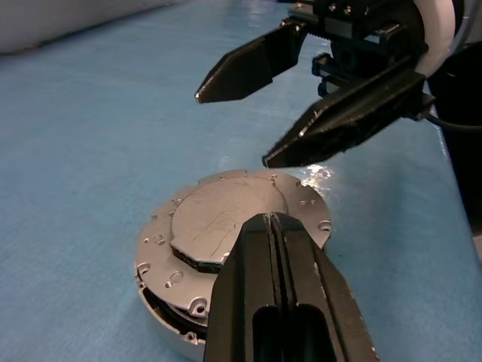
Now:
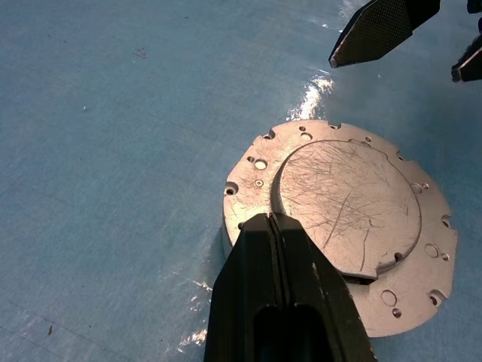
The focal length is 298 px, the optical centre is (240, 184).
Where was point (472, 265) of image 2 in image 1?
[398, 294]
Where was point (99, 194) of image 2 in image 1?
[72, 256]
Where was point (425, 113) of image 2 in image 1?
[356, 171]
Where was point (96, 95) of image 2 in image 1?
[81, 181]
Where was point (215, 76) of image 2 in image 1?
[178, 160]
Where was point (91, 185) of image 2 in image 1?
[67, 249]
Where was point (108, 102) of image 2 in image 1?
[89, 185]
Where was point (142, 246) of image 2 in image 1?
[100, 295]
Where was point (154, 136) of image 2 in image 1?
[123, 208]
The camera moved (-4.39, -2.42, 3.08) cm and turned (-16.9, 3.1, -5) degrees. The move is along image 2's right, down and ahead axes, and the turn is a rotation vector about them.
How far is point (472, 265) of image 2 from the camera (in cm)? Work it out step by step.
In image 1: (398, 294)
Lens distortion: small
Corrected for the turn = (398, 294) rotated by (16.9, -3.1, 5) degrees = (363, 211)
Parallax in x = 363 - 472 = -109 px
Pixels from centre = 363 - 240 = 123 px
Depth = (focal length · move right - pixels from centre · move ahead) / parallax = (298 · (-4.39) - 123 · 3.08) / (-109) = (-1308.22 - 378.84) / (-109) = -1687.06 / (-109) = 15.5 cm
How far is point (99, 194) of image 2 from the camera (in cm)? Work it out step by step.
In image 1: (72, 256)
Lens distortion: small
Corrected for the turn = (72, 256) rotated by (16.9, -3.1, 5) degrees = (52, 152)
Parallax in x = 52 - 99 = -47 px
Pixels from centre = 52 - 240 = -188 px
Depth = (focal length · move right - pixels from centre · move ahead) / parallax = (298 · (-4.39) - (-188) · 3.08) / (-47) = (-1308.22 - (-579.04)) / (-47) = -729.18 / (-47) = 15.5 cm
